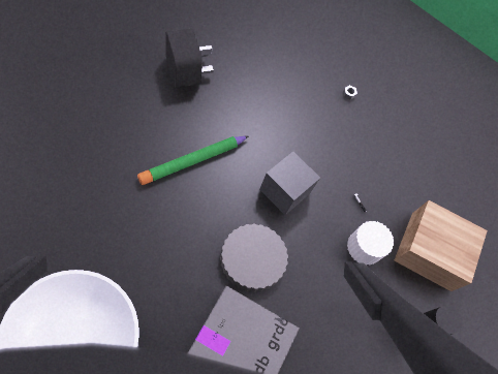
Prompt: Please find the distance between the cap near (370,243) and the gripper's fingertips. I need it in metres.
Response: 0.292 m in a straight line.

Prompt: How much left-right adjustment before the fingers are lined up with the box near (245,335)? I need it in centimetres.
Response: I'd say 2.4 cm right.

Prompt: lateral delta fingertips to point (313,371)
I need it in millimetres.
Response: Roughly 82 mm right for point (313,371).

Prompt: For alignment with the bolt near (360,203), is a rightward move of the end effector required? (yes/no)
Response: yes

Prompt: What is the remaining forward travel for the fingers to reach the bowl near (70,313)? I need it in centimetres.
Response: 20.3 cm along the approach axis.

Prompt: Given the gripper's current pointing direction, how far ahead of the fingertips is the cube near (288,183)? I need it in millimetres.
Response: 261 mm forward.

